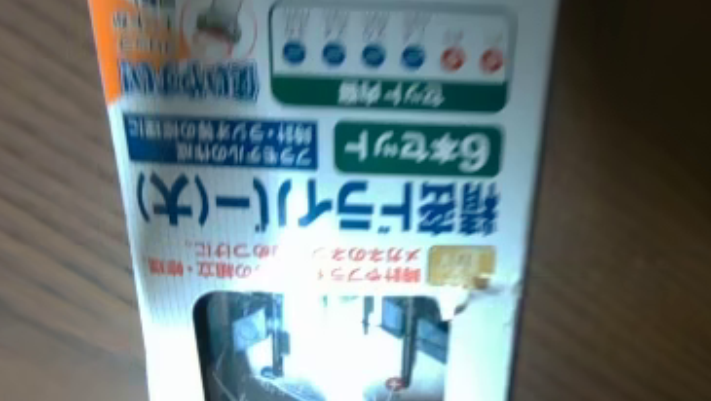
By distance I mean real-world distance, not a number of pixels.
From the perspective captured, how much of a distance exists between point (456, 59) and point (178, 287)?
66 mm

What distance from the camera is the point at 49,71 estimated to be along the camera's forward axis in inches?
5.32

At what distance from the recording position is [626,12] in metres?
0.117

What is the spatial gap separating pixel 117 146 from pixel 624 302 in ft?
0.364

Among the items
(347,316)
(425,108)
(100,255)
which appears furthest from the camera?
(100,255)

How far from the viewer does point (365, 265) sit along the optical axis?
4.58 inches

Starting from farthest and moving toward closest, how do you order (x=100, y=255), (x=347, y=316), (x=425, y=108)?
(x=100, y=255) > (x=347, y=316) > (x=425, y=108)

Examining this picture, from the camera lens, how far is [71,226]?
148 millimetres

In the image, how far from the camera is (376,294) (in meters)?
0.118

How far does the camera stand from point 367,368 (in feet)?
0.440

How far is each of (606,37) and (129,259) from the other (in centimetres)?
11.4

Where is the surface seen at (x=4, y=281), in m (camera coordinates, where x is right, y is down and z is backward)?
(-0.082, 0.019, -0.156)

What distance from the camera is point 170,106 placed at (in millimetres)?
109

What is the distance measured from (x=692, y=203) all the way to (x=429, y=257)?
6.1 cm

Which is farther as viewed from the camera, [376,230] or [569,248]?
[569,248]

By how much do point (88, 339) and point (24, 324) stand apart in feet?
0.052

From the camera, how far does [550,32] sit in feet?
0.327

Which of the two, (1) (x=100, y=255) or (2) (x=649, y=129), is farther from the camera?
(1) (x=100, y=255)

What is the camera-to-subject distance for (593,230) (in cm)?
13.4

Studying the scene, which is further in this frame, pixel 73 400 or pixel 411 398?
pixel 73 400

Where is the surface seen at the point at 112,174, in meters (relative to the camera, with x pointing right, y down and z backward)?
(-0.052, -0.006, -0.142)

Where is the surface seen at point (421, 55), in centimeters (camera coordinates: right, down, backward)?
(1.1, -2.3, -10.2)

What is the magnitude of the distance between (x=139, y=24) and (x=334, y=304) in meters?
0.061
